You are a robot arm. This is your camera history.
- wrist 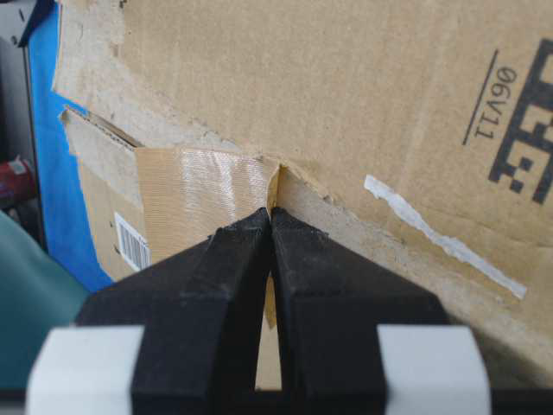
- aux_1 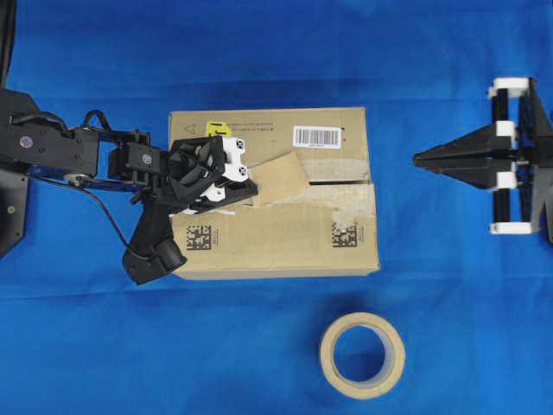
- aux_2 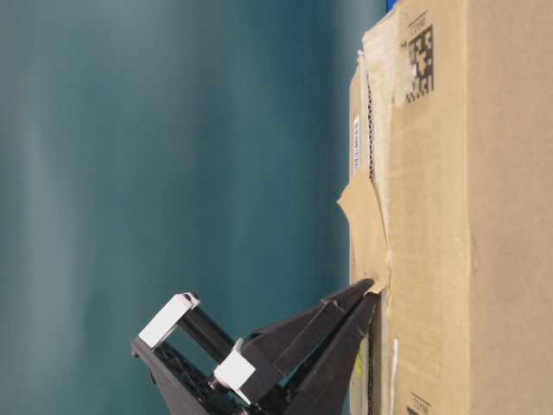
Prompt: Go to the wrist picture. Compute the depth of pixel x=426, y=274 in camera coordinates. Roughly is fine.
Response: roughly 127 mm

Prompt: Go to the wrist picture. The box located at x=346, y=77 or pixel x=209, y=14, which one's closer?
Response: the box located at x=346, y=77

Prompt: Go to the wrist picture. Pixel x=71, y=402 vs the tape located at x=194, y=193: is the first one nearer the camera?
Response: yes

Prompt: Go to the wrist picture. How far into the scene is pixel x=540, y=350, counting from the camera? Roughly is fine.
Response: roughly 110 mm

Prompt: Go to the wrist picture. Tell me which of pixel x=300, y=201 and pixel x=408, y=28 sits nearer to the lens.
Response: pixel x=408, y=28

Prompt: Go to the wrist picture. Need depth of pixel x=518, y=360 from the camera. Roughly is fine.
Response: roughly 115 mm

